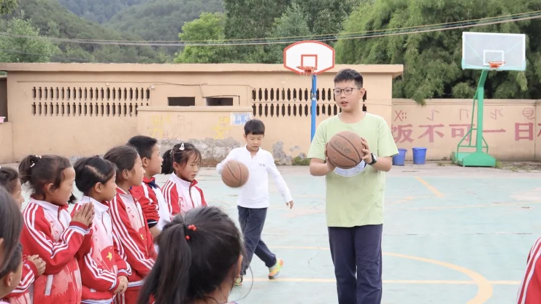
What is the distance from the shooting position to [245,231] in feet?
19.6

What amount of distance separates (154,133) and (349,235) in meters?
15.8

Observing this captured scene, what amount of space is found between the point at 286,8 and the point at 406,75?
734 inches

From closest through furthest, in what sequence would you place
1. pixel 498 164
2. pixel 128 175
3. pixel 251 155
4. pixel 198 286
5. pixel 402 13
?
pixel 198 286
pixel 128 175
pixel 251 155
pixel 498 164
pixel 402 13

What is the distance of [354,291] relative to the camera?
4.55m

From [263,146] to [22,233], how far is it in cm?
1723

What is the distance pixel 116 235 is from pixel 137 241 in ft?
0.43

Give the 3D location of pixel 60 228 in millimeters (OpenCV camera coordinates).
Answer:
(-1147, 421, 3379)

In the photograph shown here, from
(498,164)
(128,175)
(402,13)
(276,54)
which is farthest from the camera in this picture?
(276,54)

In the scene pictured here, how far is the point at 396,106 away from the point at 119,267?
738 inches

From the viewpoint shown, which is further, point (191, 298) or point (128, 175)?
point (128, 175)

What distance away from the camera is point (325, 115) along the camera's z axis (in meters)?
20.3

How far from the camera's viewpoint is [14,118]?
21188 mm

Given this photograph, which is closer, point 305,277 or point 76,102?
point 305,277

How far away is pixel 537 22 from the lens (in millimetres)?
22453

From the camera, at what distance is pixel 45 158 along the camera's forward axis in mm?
3473

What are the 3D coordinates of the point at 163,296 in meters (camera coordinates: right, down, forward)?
(-0.35, 0.47, 2.01)

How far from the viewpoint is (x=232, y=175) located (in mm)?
5828

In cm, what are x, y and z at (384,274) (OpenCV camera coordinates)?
(117, 126, 633)

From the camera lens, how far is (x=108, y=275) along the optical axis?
349 centimetres

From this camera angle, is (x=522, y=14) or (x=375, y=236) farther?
(x=522, y=14)

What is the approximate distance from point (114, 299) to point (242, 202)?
241 centimetres

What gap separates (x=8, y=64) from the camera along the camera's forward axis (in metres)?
20.7
